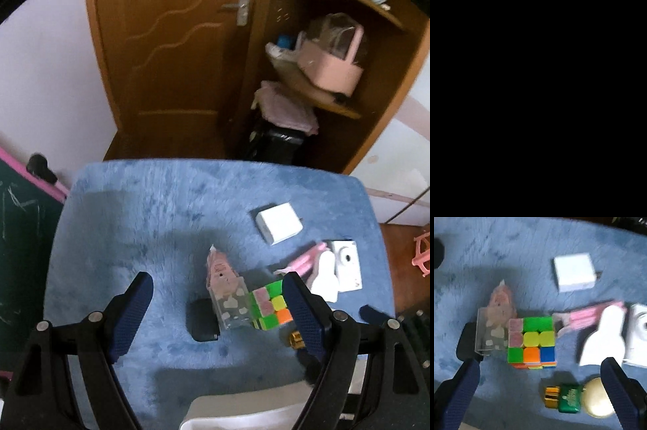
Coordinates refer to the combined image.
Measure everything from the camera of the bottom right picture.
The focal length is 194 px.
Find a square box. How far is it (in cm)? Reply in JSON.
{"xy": [574, 272], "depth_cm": 27.6}
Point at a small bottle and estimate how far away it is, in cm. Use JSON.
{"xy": [569, 397], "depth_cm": 20.1}
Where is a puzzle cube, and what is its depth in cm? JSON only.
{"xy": [532, 343], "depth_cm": 21.4}
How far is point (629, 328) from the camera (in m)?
0.25
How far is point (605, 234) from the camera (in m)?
0.34
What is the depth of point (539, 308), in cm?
28.9
